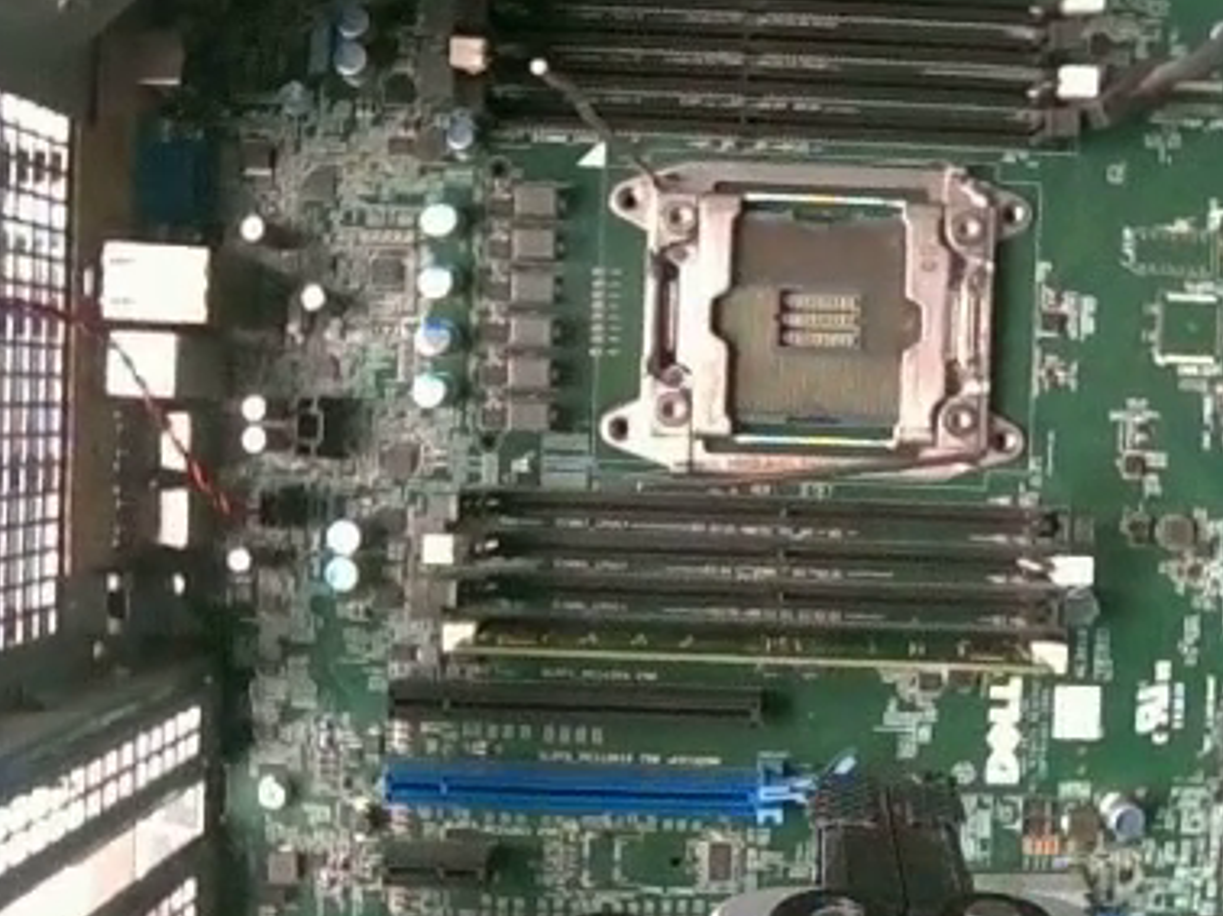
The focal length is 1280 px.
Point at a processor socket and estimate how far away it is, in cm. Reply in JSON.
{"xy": [820, 296], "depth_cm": 31.3}
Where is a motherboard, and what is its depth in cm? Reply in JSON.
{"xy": [749, 402], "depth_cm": 31.2}
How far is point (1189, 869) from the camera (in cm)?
31.9
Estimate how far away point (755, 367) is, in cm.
31.2
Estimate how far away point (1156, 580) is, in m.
0.318
